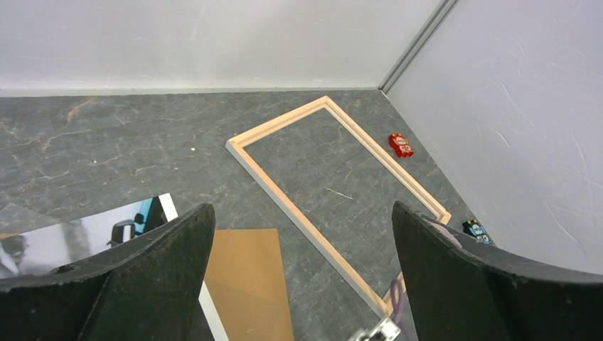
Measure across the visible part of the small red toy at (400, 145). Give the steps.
Physical span ≈ 7.3 cm
Endpoints: (393, 134), (408, 156)
Apparent span = √((408 − 393)² + (156 − 134)²) = 27 px
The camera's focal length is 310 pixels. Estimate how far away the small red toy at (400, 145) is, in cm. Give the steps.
Distance from the camera = focal length × physical span ÷ apparent span = 310 × 7.3 ÷ 27 = 83.8 cm
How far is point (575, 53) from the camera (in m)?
0.618
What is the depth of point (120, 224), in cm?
45.0
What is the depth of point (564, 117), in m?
0.648
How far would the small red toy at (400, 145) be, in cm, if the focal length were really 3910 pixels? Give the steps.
Distance from the camera = focal length × physical span ÷ apparent span = 3910 × 7.3 ÷ 27 = 1057.1 cm
